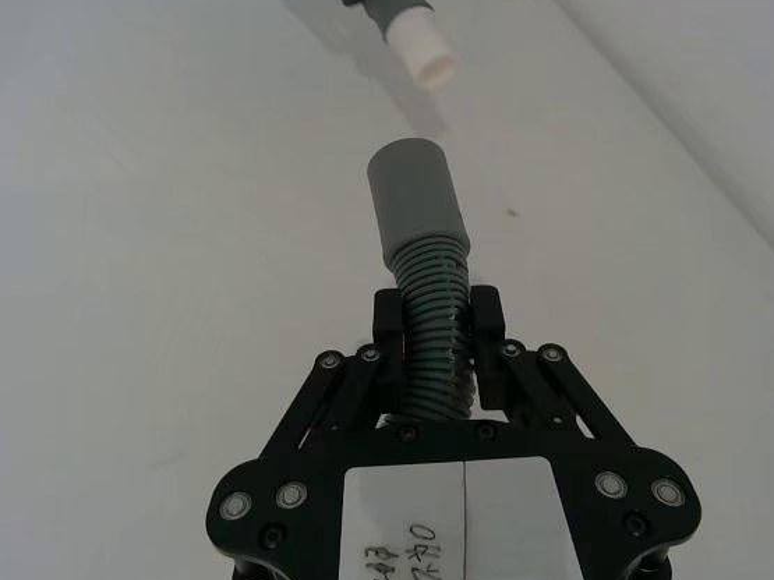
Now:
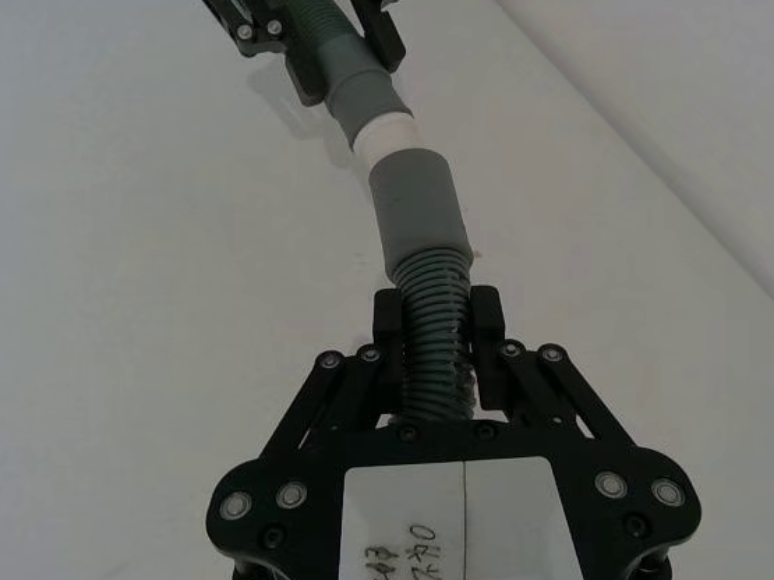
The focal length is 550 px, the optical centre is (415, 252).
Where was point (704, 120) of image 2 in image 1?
[708, 95]
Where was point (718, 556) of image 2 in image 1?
[703, 491]
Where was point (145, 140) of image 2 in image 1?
[174, 93]
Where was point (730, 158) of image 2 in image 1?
[730, 132]
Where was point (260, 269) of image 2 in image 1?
[280, 215]
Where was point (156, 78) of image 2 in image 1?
[184, 38]
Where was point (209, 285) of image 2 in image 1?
[232, 226]
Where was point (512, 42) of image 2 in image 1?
[524, 17]
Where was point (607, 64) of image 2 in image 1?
[615, 41]
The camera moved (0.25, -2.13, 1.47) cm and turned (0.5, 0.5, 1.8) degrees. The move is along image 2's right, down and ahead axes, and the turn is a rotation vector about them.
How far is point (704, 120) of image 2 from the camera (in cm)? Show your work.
Match in image 1: (708, 95)
Lens distortion: small
Without the rotation = (708, 95) rotated by (-0.5, -0.5, -1.8) degrees = (696, 92)
Parallax in y = 92 - 120 = -28 px
Pixels from centre = 92 - 252 = -160 px
Depth = (focal length * move down - pixels from centre * move ahead) / parallax = (550 * (-2.13) - (-160) * 1.47) / (-28) = (-1171.5 - (-235.2)) / (-28) = -936.3 / (-28) = 33.4 cm
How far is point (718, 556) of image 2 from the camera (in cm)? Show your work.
Match in image 1: (703, 491)
Lens distortion: small
Without the rotation = (703, 491) rotated by (-0.5, -0.5, -1.8) degrees = (705, 487)
Parallax in y = 487 - 556 = -69 px
Pixels from centre = 487 - 252 = 235 px
Depth = (focal length * move down - pixels from centre * move ahead) / parallax = (550 * (-2.13) - 235 * 1.47) / (-69) = (-1171.5 - 345.45) / (-69) = -1516.95 / (-69) = 22.0 cm
